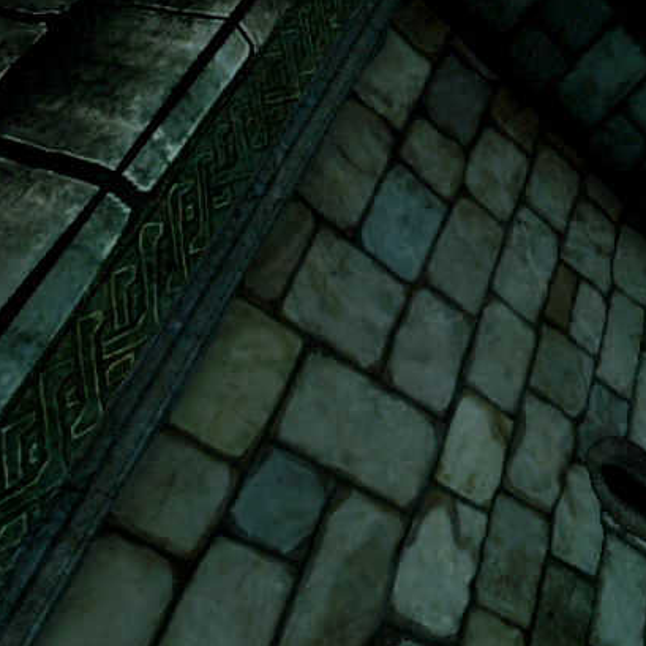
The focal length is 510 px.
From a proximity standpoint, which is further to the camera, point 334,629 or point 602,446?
point 602,446

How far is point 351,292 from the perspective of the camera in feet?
5.94

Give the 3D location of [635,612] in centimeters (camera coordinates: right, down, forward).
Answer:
(135, 123, 229)

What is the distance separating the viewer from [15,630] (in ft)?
4.01

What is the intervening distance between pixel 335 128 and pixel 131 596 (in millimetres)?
1619

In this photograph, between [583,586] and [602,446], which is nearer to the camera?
[583,586]

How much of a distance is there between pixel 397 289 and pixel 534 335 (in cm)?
74

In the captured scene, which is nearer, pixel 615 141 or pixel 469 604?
pixel 469 604

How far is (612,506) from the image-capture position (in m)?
2.30

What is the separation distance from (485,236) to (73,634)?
1.94 meters

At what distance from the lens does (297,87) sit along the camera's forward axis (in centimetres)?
156

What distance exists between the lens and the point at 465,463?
1959 mm

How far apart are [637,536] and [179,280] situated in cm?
232

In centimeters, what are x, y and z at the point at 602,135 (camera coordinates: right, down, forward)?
(142, -96, 249)

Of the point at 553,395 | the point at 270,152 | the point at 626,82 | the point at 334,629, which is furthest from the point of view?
the point at 626,82

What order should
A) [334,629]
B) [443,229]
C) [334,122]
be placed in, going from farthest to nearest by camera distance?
[443,229] → [334,122] → [334,629]

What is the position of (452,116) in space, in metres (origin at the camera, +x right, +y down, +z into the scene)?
(0.57, -0.92, 2.17)

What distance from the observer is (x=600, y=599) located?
2.19 meters

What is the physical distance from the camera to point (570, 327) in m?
2.36

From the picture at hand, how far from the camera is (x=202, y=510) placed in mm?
1484

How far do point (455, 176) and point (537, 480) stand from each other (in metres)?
1.30

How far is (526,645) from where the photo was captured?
1979 mm

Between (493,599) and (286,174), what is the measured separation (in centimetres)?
171
